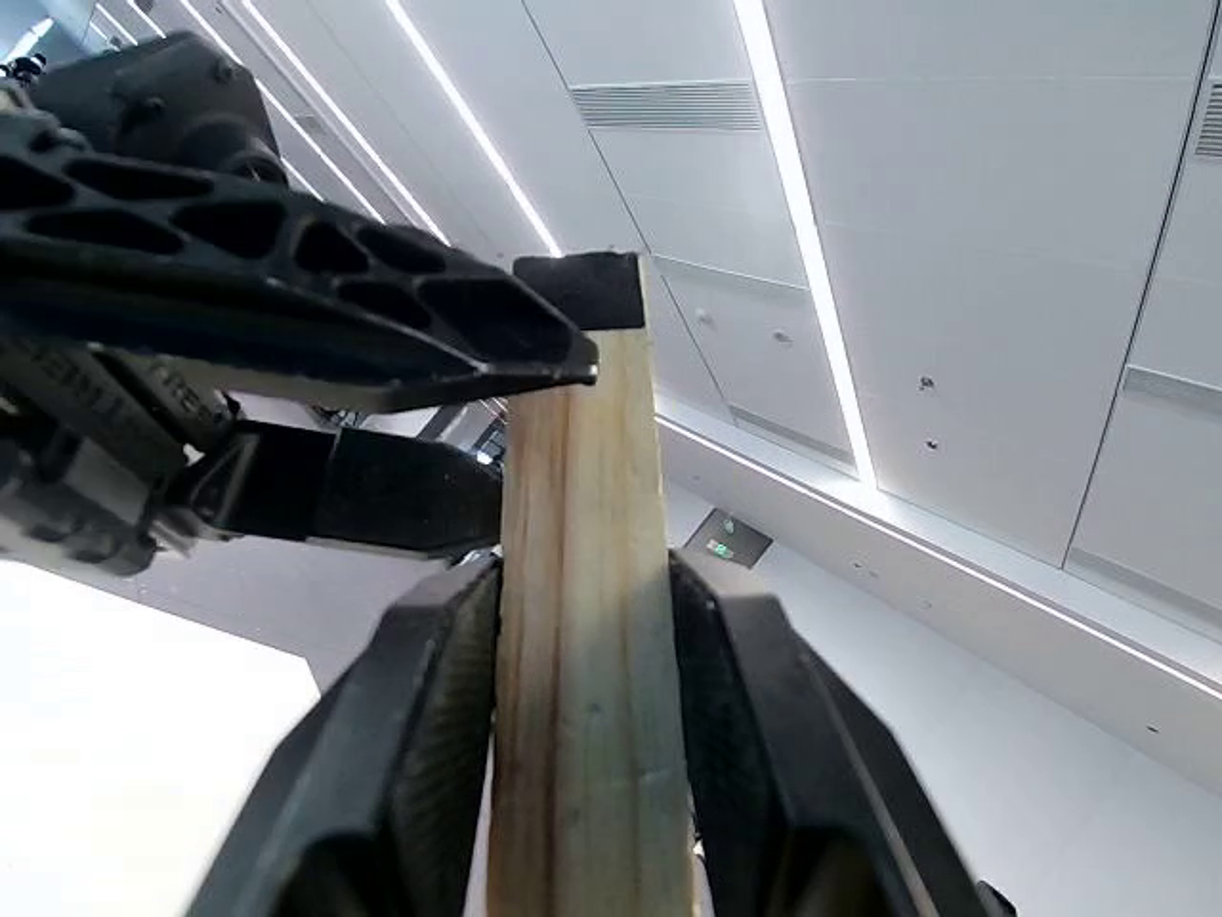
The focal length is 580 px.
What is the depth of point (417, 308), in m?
0.077
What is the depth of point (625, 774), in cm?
8.2
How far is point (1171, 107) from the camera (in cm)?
119.8
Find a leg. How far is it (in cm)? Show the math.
Position in the image: (571, 686)
Endpoints: (505, 586), (669, 586)
Span in pixels = 669 − 505 = 164 px
Actual span ≈ 2.6 cm
Distance = focal length × actual span / span in pixels = 580 × 2.6 / 164 = 9.2 cm
